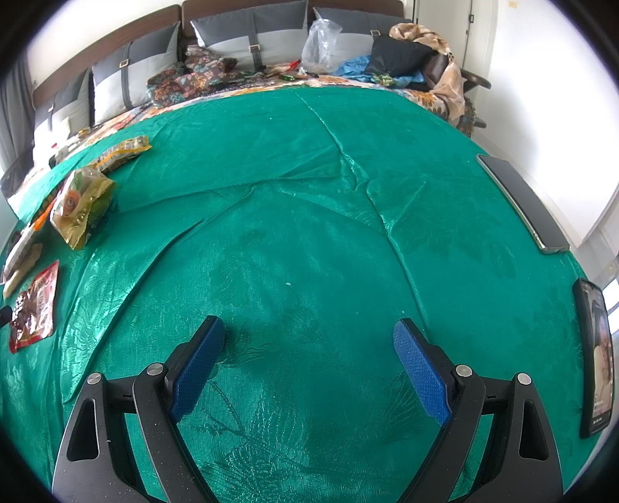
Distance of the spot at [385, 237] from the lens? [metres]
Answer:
0.157 m
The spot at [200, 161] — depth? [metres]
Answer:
0.225 m
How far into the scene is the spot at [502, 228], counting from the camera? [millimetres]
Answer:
165 mm
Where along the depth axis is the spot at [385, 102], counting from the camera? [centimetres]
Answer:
36.4 cm
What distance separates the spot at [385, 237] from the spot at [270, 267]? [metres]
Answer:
0.078 m
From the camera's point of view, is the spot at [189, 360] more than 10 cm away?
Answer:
No
